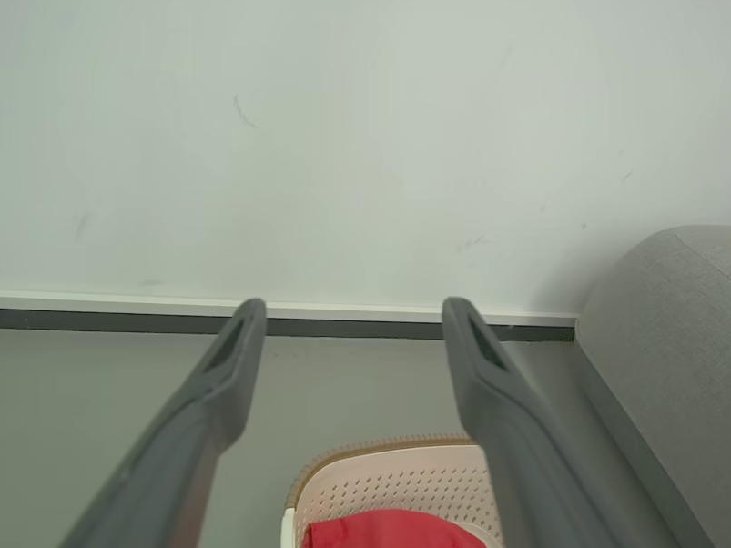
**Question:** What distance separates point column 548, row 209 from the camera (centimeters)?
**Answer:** 74.3

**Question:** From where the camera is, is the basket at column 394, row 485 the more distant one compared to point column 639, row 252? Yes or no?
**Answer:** No.

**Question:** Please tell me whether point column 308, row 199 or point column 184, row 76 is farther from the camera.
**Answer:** point column 308, row 199

